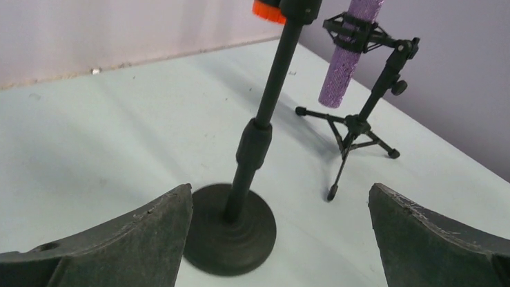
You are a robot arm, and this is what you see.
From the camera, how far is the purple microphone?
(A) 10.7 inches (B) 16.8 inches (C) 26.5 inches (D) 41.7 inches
B
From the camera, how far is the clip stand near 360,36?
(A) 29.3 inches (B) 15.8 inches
B
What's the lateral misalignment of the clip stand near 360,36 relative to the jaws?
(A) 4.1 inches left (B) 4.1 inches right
B
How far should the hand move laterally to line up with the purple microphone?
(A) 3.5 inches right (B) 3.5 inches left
A
